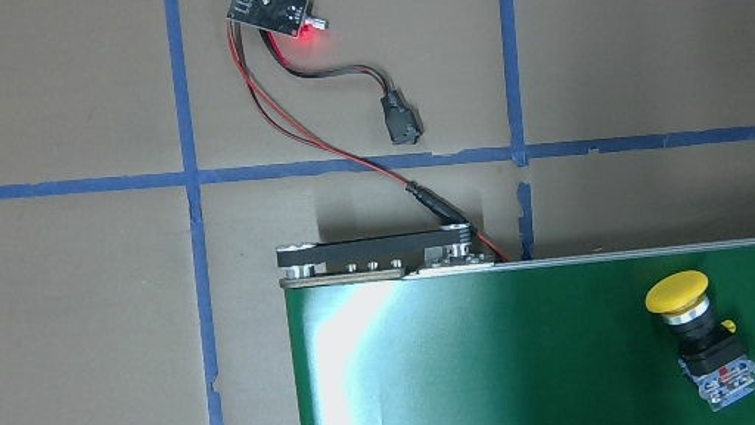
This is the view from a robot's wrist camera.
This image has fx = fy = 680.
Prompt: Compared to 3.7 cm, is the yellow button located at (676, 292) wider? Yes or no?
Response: No.

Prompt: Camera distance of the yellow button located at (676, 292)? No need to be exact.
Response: Roughly 41 cm.

